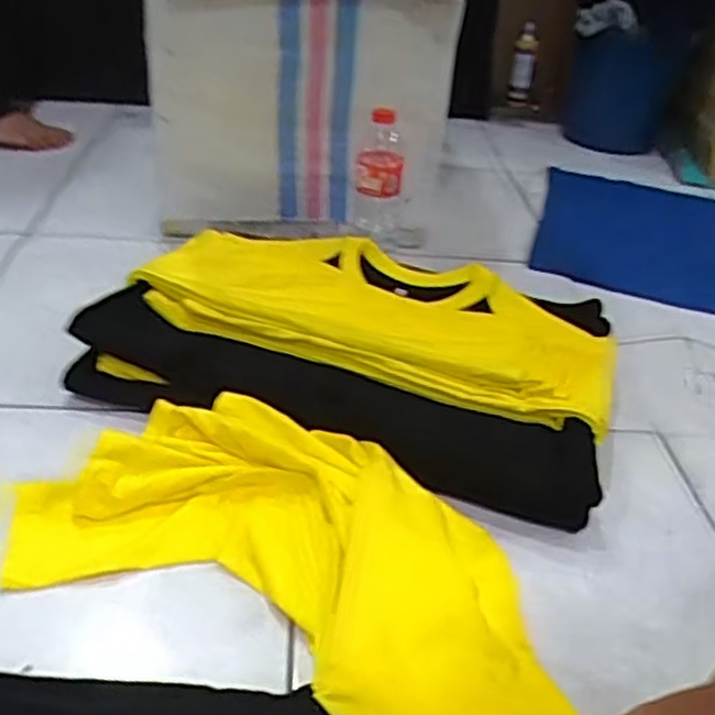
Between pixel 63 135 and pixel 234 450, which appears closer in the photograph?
pixel 234 450

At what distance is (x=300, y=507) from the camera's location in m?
0.648

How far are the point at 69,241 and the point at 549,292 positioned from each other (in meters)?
0.678

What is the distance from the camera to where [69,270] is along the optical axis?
3.537 ft

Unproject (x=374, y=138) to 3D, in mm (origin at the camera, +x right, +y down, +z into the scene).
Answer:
(22, -277, 958)

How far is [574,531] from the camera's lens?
2.240 ft

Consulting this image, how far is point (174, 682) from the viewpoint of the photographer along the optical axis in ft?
1.812

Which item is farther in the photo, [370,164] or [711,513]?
[370,164]

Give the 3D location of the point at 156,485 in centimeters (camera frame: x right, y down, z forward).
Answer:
(-17.7, 11.3, 66.8)

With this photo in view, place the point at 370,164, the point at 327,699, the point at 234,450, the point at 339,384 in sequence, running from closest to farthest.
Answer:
the point at 327,699 < the point at 234,450 < the point at 339,384 < the point at 370,164

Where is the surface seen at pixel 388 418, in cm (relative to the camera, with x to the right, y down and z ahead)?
(3.1, 6.1, 75.6)

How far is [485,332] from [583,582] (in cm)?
29.2

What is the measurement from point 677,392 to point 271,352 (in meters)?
0.464

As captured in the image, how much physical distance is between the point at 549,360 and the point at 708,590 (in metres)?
0.258

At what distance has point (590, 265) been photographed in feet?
4.129

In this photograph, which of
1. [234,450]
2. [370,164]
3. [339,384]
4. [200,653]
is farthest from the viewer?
[370,164]

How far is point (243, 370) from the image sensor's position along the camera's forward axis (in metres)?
0.818

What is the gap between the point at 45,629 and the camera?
565 mm

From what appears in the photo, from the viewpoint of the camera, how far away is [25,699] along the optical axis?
1.679ft

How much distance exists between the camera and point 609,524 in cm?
69.6

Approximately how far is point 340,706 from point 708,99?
0.969m

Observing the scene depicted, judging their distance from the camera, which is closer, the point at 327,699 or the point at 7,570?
the point at 327,699

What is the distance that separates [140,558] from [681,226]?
3.503 feet
